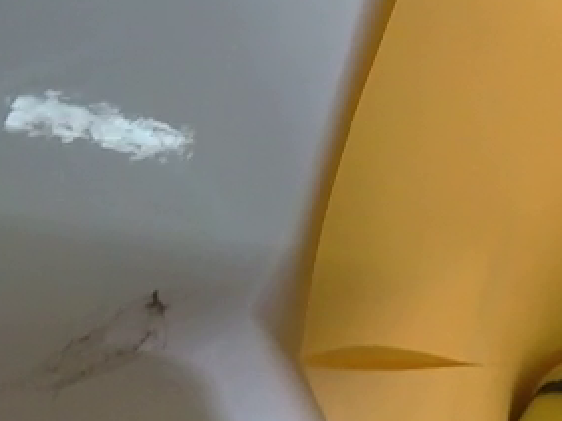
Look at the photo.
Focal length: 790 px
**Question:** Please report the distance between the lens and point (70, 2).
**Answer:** 7.4 cm

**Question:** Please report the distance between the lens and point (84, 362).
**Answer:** 8.5 cm

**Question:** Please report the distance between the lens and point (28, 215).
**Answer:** 7.7 cm

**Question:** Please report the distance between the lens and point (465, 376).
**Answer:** 12.9 cm

